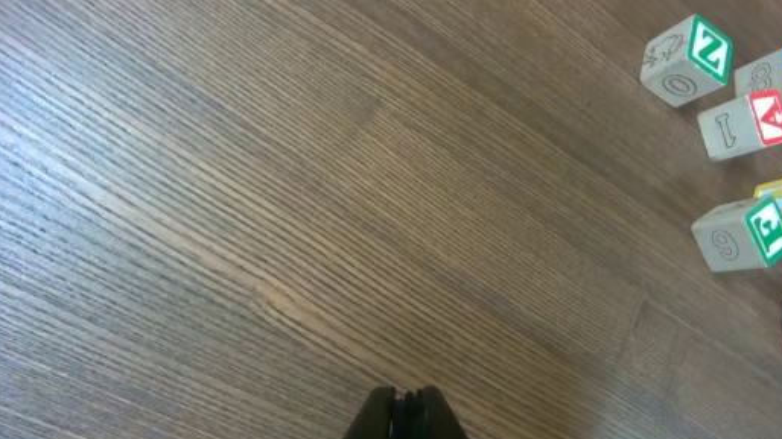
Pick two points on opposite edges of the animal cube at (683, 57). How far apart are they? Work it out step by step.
Physical span ≈ 3.9 cm
Edges: (667, 30), (706, 93)
Span in the image = √((706 - 667)² + (93 - 30)²) = 74 px
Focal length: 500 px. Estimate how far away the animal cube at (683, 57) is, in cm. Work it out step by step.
Depth = focal length × physical span / span in the image = 500 × 3.9 / 74 = 26.4 cm
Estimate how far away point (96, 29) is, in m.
0.171
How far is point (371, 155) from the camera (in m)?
0.203
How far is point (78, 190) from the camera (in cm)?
16.2
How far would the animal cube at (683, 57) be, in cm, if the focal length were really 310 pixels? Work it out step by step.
Depth = focal length × physical span / span in the image = 310 × 3.9 / 74 = 16.3 cm
